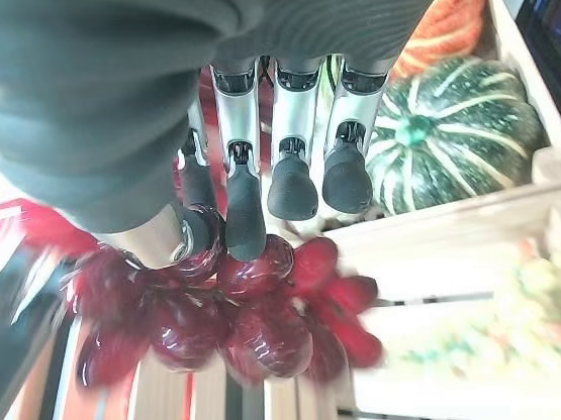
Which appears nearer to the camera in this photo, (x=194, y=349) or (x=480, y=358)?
(x=194, y=349)

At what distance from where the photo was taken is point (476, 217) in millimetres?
354

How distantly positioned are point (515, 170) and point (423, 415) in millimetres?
324

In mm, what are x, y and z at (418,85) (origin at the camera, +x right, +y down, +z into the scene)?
(177, -158, 433)

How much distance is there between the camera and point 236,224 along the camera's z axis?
109mm

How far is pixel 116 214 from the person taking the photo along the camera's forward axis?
0.067m

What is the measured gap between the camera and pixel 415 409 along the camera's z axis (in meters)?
0.414

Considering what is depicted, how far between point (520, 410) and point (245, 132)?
45.1 centimetres

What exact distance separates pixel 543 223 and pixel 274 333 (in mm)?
370

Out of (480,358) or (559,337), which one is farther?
(480,358)

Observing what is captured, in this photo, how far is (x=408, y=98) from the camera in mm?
438

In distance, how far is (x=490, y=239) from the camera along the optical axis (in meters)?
0.394

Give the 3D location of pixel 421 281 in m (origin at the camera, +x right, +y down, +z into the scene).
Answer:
(0.205, 0.105, 0.469)

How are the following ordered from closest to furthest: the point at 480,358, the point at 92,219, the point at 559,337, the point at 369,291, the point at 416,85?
the point at 92,219 < the point at 369,291 < the point at 559,337 < the point at 480,358 < the point at 416,85

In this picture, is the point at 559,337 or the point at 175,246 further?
the point at 559,337

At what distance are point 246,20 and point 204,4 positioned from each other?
12 millimetres

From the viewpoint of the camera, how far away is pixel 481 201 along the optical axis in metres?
0.347

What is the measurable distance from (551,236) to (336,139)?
1.154 ft

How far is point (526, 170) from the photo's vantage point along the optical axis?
366mm

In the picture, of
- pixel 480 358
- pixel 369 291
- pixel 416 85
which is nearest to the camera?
pixel 369 291

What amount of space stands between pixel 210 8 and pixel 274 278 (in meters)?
0.083

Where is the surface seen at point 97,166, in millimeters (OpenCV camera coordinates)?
(-32, -8, 56)

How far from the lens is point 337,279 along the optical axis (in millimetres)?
123
